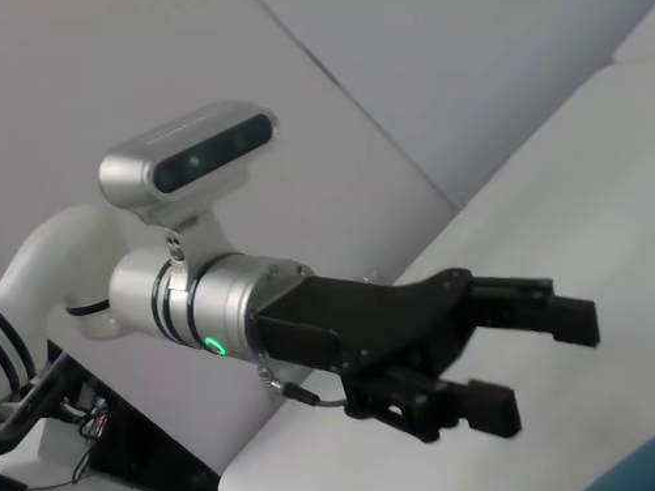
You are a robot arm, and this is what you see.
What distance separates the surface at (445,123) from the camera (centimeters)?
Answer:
87.8 cm
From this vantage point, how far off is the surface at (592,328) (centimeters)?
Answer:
32.2 cm
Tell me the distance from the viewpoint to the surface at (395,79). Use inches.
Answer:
33.7 in
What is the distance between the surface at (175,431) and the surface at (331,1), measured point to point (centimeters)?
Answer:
47.8 cm
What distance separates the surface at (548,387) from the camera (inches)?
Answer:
20.3 in
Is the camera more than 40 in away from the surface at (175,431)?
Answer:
no
